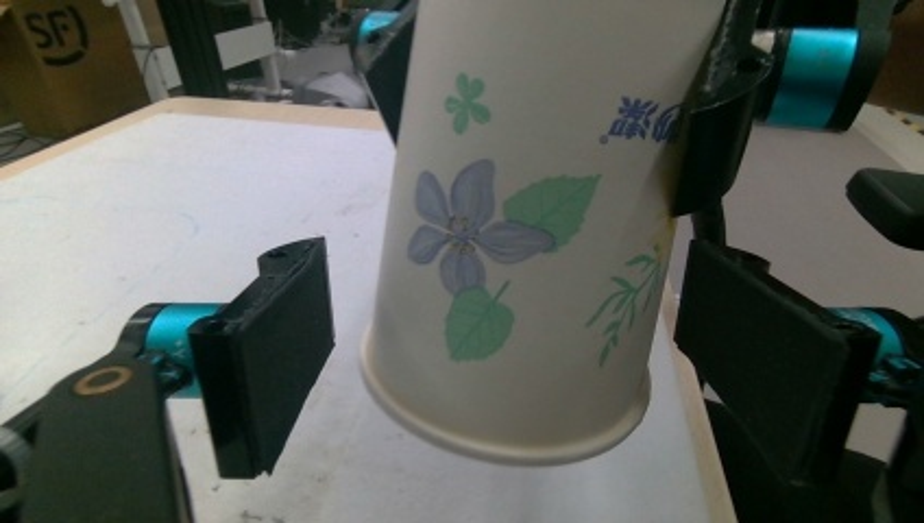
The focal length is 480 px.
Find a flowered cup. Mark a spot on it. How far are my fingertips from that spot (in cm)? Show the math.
Where the fingertips would meet: pixel (502, 292), depth ≈ 11.4 cm
Flowered cup: pixel (530, 223), depth ≈ 8.3 cm
Ahead = object depth - fingertip depth = 8.3 - 11.4 = -3.1 cm
Right of the fingertips ≈ 0.2 cm
Down from the fingertips ≈ -1.4 cm
Total distance = √(ahead² + right² + down²) = √((-3.1)² + 0.2² + (-1.4)²) = 3.4 cm
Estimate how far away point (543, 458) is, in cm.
10.0
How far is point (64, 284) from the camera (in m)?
0.27
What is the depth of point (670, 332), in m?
0.25
